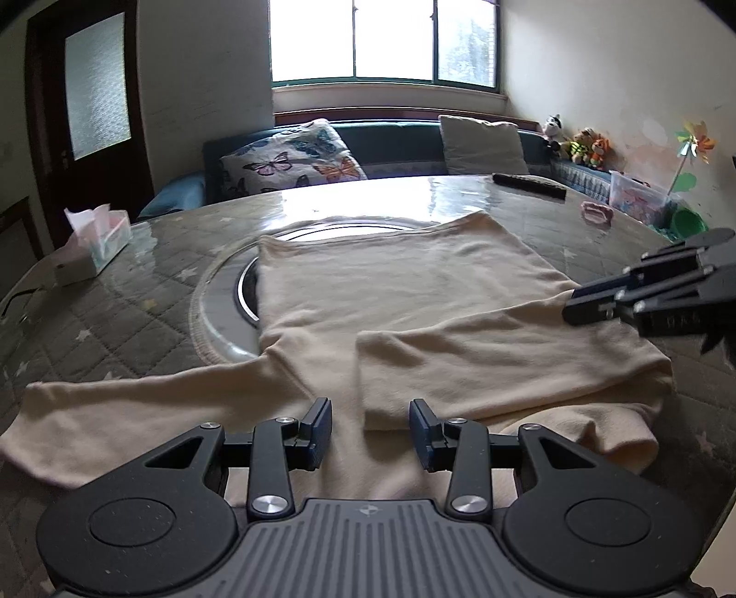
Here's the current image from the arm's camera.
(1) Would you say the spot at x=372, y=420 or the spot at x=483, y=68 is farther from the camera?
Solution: The spot at x=483, y=68.
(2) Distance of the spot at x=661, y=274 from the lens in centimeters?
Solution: About 18.3cm.
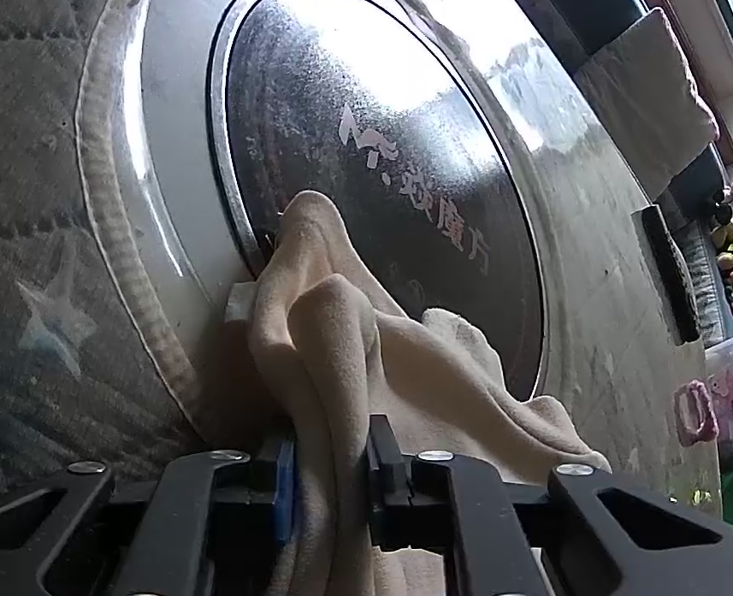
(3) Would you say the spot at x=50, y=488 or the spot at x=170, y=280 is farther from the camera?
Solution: The spot at x=170, y=280.
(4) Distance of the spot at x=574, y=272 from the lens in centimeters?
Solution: About 42.2cm.
